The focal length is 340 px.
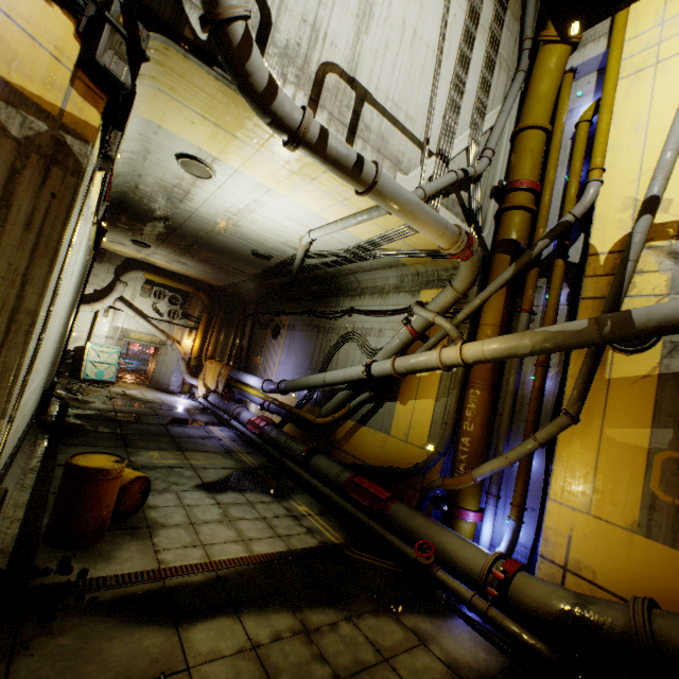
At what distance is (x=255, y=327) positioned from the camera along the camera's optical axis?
1992 centimetres

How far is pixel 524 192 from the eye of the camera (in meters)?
8.36

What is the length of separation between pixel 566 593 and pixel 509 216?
7.66 meters

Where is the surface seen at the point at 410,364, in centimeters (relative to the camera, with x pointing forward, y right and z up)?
(848, 176, -62)

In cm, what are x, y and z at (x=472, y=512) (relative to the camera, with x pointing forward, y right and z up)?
(748, 294, -382)

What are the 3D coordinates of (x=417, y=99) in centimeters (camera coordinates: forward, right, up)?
(713, 164, 505)

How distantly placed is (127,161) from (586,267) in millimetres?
10534

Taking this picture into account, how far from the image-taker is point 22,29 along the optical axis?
10.8 ft

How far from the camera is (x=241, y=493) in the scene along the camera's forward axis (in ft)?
27.3

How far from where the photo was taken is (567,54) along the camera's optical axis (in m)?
8.21

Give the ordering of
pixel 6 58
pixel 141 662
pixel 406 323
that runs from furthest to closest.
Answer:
pixel 406 323, pixel 141 662, pixel 6 58

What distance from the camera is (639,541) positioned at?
215 inches

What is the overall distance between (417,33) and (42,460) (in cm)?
1222

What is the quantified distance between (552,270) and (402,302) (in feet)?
14.2

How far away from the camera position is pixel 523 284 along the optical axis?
844cm

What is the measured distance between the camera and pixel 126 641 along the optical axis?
3734 mm

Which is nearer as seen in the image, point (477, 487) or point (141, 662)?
point (141, 662)

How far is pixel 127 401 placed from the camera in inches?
609

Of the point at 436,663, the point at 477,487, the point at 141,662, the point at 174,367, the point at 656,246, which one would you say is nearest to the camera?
the point at 141,662

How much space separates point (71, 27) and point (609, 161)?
929 cm

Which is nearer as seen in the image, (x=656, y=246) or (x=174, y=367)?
(x=656, y=246)

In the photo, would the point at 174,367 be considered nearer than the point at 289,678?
No

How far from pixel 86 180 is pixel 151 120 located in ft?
9.51
